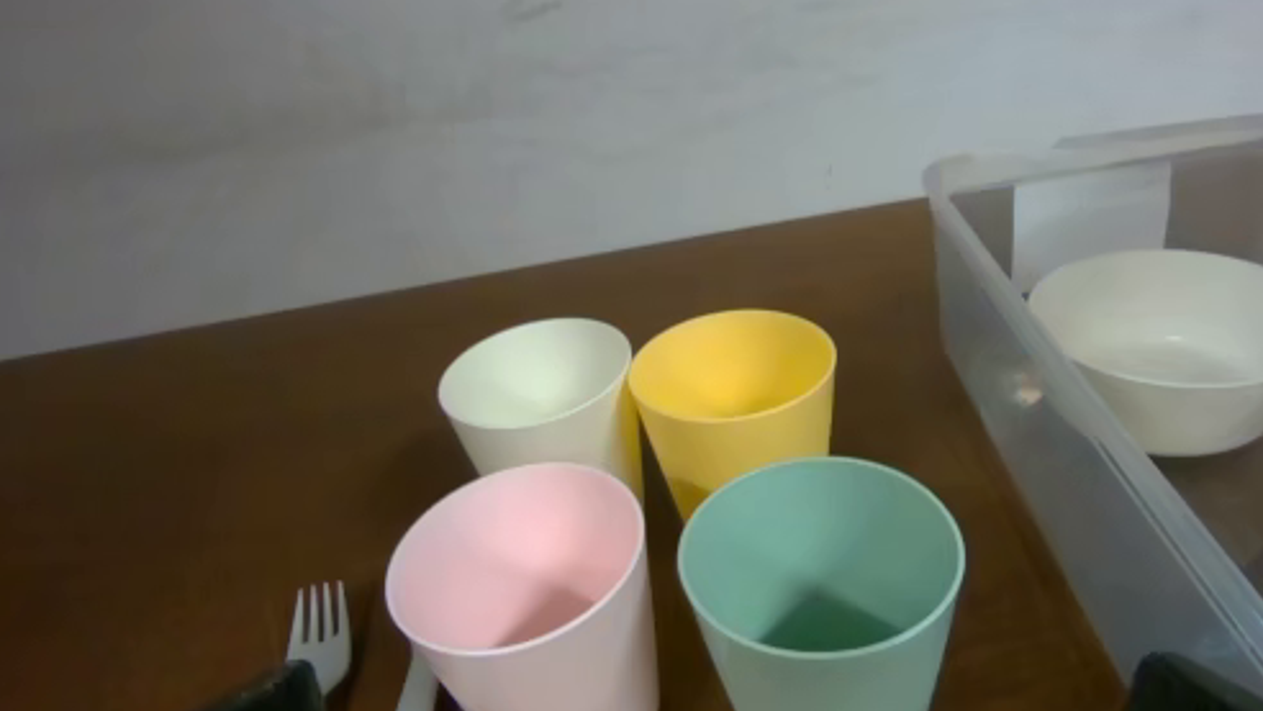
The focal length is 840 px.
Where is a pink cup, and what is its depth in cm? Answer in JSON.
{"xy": [519, 563], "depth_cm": 28.3}
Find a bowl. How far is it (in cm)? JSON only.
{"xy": [1192, 332], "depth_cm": 39.5}
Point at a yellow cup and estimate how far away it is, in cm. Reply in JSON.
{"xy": [738, 368], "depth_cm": 34.6}
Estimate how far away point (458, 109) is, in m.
0.546
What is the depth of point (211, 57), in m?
0.508
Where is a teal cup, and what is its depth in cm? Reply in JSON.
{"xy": [822, 542], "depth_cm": 26.9}
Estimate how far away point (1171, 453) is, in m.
0.337
